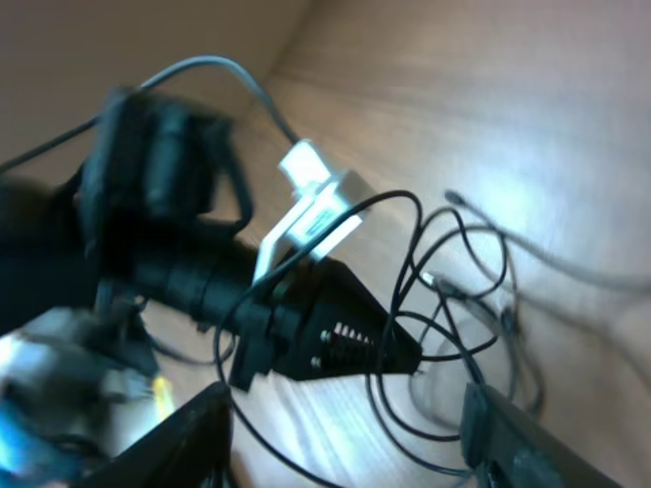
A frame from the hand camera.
the point at column 583, row 454 distance to camera (centimetres) = 29.2
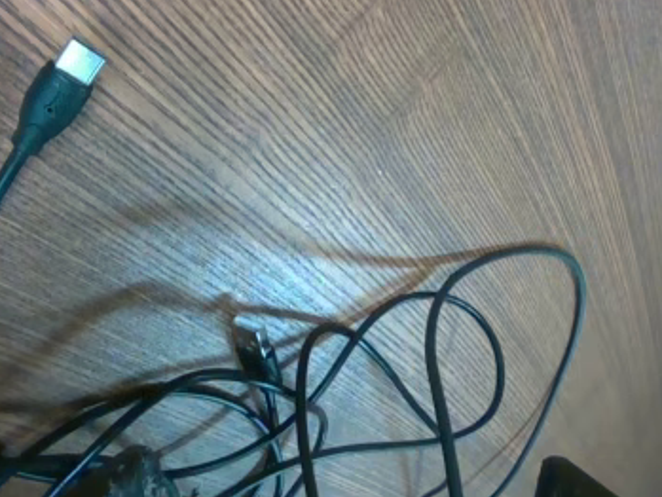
the point at column 91, row 217 distance to camera (centimetres) = 16.6
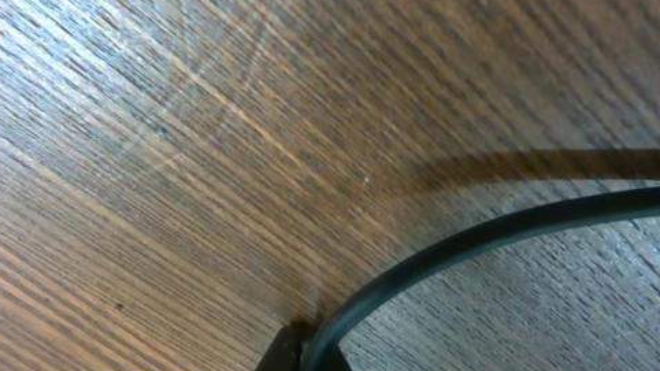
the point at column 236, row 51 distance to camera (centimetres) = 6.4
